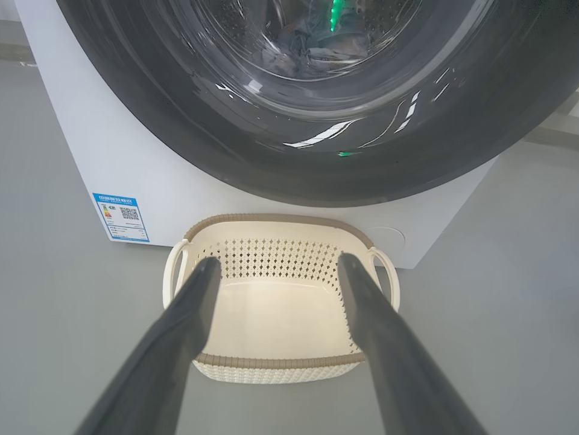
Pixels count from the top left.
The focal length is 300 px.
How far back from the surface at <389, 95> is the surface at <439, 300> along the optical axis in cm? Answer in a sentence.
Along the depth axis, the surface at <439, 300> lies beyond the surface at <389, 95> by 20.3 centimetres.
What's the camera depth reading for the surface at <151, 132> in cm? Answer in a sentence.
The surface at <151, 132> lies at roughly 36.5 centimetres from the camera.
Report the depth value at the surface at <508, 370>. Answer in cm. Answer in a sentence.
From the lens, the surface at <508, 370> is about 47.2 centimetres away.
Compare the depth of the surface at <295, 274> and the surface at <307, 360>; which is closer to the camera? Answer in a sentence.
The surface at <295, 274> and the surface at <307, 360> differ in depth, and the closer of them is the surface at <307, 360>.
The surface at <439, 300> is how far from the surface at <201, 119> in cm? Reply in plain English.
Straight-line distance, the surface at <201, 119> to the surface at <439, 300>: 51.8 centimetres.
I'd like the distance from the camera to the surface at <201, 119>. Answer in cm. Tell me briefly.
The surface at <201, 119> sits 32.8 centimetres from the camera.
